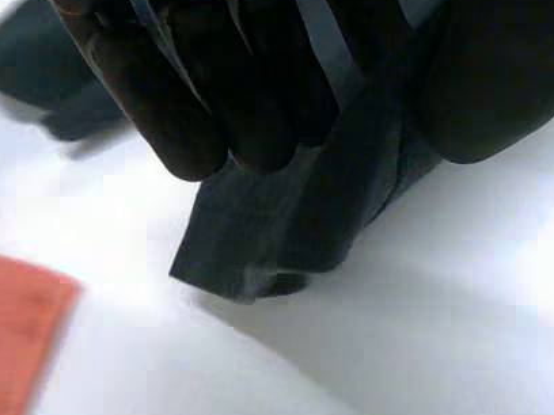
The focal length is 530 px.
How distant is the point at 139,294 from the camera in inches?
11.50

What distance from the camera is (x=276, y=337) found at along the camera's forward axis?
24.7cm

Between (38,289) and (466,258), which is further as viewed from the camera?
(38,289)

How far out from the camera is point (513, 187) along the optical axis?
226 mm

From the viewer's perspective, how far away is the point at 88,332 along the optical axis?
11.65 inches

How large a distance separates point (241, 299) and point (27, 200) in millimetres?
195

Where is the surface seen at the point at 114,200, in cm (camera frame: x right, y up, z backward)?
(-9.8, 0.5, -33.3)

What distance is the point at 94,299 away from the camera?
12.01 inches

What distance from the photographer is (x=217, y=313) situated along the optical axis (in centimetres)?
26.6

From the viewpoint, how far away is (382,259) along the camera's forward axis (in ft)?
0.782

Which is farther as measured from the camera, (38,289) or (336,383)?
(38,289)

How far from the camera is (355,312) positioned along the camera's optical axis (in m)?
0.235

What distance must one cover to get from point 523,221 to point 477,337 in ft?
0.173

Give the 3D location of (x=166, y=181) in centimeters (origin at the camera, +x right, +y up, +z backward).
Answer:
(-6.5, 1.6, -32.0)

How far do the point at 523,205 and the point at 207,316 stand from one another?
0.514 feet

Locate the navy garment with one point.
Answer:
(295, 217)

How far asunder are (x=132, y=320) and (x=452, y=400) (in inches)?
6.51

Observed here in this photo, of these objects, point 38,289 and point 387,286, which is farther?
point 38,289
